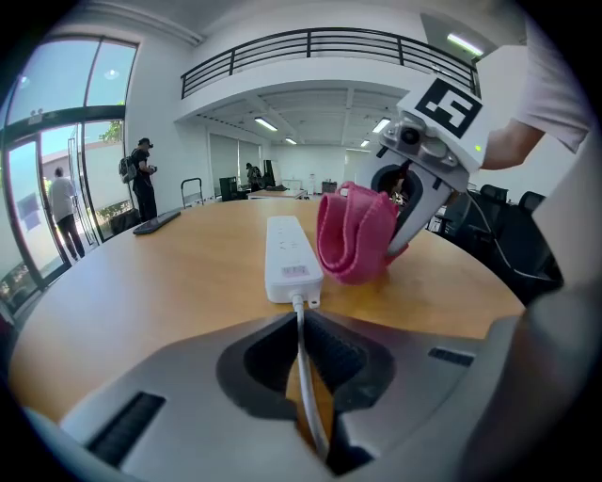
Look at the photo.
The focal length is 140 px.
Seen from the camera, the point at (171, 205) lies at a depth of 228.3 centimetres.
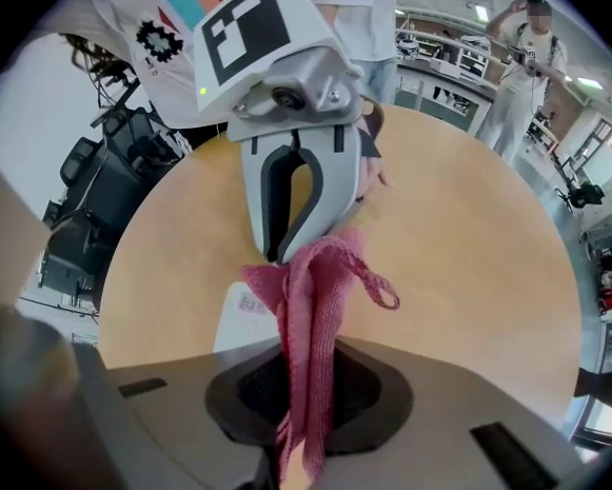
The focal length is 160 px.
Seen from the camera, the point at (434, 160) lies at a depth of 18.2 centimetres.
